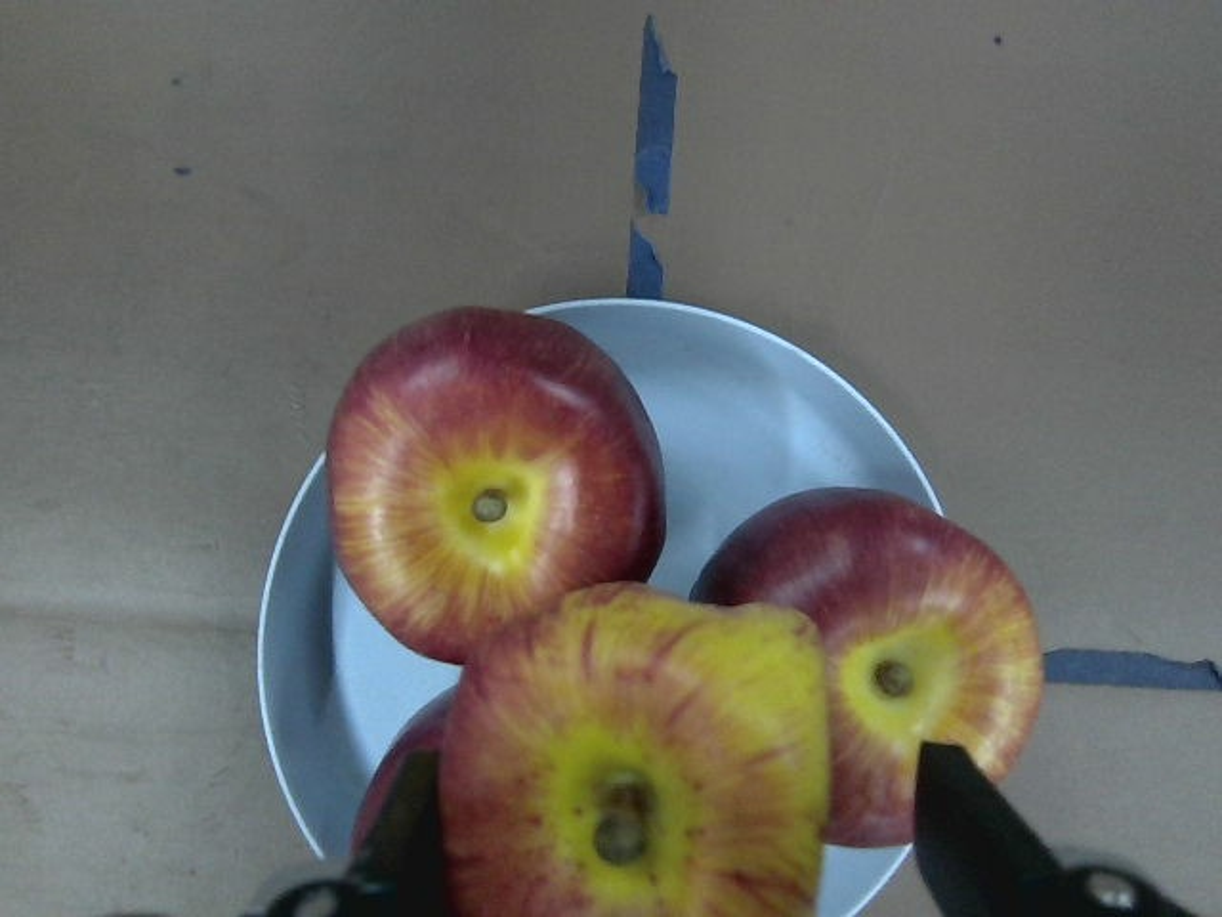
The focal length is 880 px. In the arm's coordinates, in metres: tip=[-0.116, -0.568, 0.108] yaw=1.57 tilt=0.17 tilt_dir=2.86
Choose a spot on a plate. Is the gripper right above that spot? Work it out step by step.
Plate: pixel (757, 425)
Spot straight below the gripper: (682, 784)
Gap right in the image: about 0.034 m
Gap up in the image: about 0.074 m
Image right, in the arm's axes = (cos(yaw), sin(yaw)) = (cos(1.57), sin(1.57)) = (0.001, 1.000)
Image up, in the arm's axes = (-sin(yaw), cos(yaw)) = (-1.000, 0.001)
Move = gap right * image right + gap up * image up = 0.034 * (0.001, 1.000) + 0.074 * (-1.000, 0.001) = (-0.074, 0.034) m
New position = tip + move = (-0.116, -0.568) + (-0.074, 0.034) = (-0.190, -0.534) m
Distance to move = sqrt((-0.074)^2 + 0.034^2) = 0.081 m
Lined up (within 0.02 m)? 0.081 >= 0.02, so no
